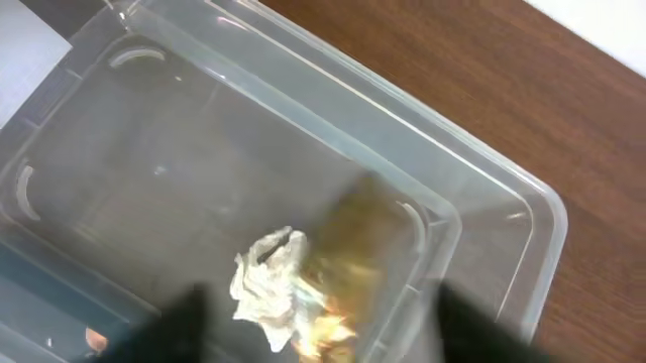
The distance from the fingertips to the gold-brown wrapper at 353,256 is sixteen centimetres.
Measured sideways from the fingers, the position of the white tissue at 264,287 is four centimetres left.
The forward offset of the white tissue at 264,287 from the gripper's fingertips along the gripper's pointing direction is nine centimetres.
